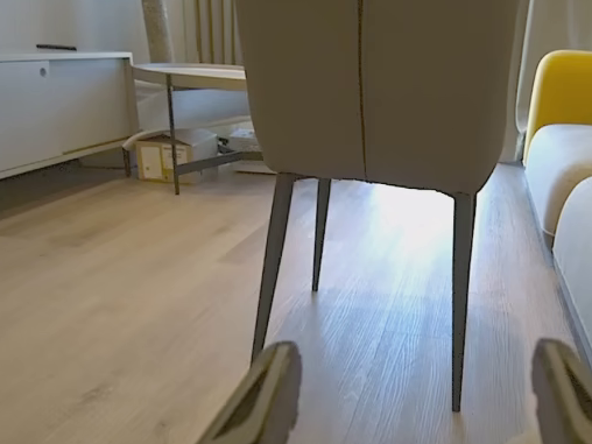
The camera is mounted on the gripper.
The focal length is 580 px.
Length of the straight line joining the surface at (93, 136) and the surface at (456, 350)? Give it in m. Somewhere around 1.857m.
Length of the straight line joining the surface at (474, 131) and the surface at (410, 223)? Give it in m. Somewhere around 1.301m.
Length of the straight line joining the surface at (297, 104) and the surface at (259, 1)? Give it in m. Somewhere around 0.147m.
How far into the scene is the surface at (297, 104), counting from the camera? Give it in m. Approximately 0.887m.
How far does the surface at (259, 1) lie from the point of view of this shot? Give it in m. It's 0.828m away.
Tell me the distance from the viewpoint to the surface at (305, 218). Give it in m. I'd estimate 2.148m.
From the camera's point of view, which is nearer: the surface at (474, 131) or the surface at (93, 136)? Going with the surface at (474, 131).
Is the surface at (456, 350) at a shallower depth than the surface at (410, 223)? yep
